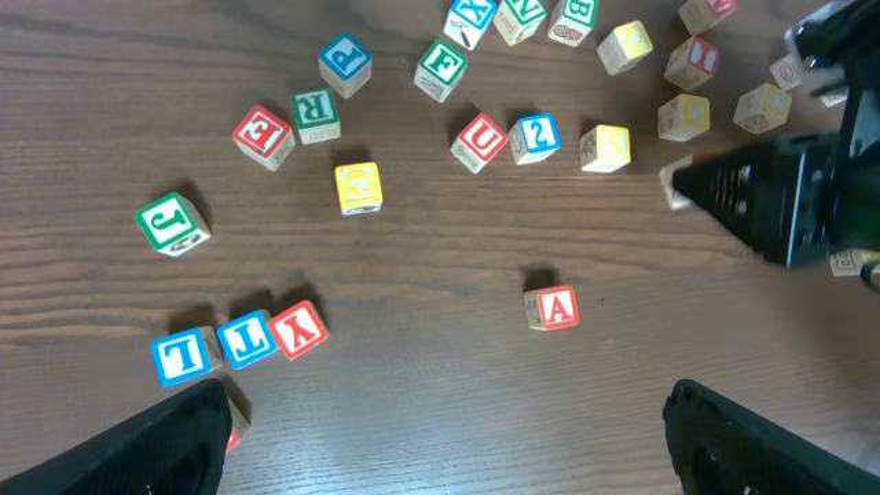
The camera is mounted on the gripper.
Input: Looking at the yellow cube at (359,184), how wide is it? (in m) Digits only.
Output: 0.029
